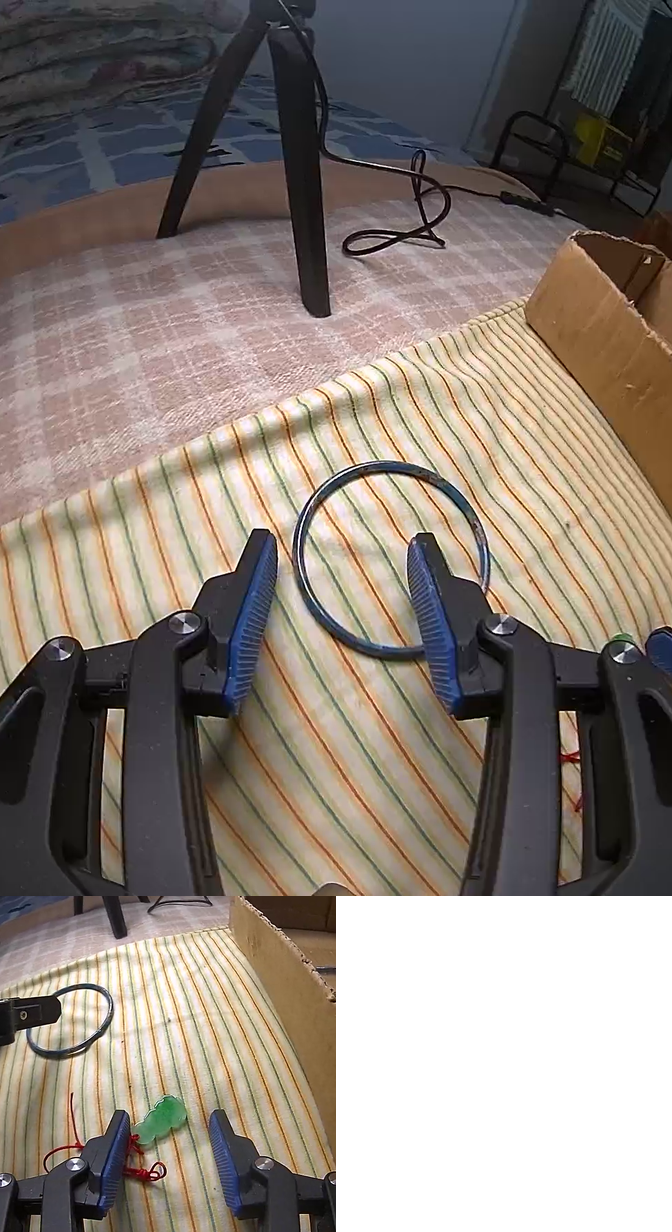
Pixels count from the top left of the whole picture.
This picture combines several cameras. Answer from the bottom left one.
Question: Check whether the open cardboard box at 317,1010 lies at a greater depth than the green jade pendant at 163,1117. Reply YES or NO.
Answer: NO

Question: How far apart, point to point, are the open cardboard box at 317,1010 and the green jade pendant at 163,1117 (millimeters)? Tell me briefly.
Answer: My estimate is 89 millimetres.

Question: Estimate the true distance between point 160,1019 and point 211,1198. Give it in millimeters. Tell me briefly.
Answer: Looks like 113 millimetres.

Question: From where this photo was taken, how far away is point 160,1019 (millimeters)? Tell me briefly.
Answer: It's about 164 millimetres away.

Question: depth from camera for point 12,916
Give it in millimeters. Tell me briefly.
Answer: 402 millimetres from the camera.

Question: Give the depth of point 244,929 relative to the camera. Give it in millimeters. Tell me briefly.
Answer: 160 millimetres from the camera.

